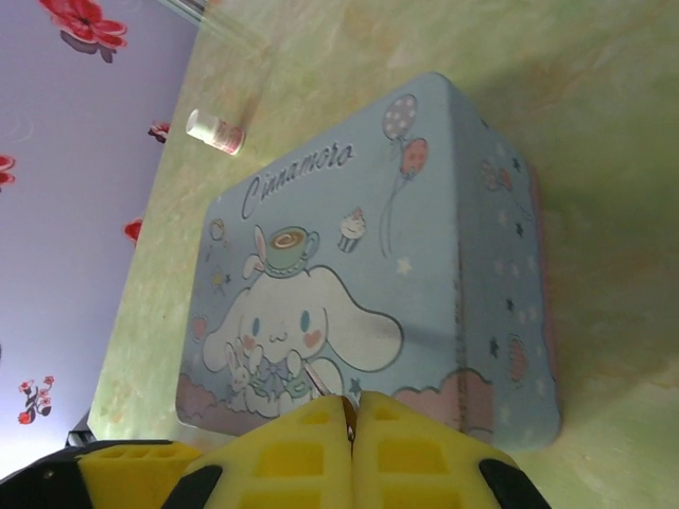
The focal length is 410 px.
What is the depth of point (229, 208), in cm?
23.0
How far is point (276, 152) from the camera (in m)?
0.37
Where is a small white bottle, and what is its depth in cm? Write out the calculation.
Pixel: (208, 127)
Edge pixels: (187, 119), (242, 144)
Size in pixels = sqrt((242 - 187)**2 + (144 - 119)**2) = 60 px
Actual size ~ 5.6 cm
Depth = focal length * actual size / size in pixels = 410 * 5.6 / 60 = 38.3 cm
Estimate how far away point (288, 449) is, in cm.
7.2
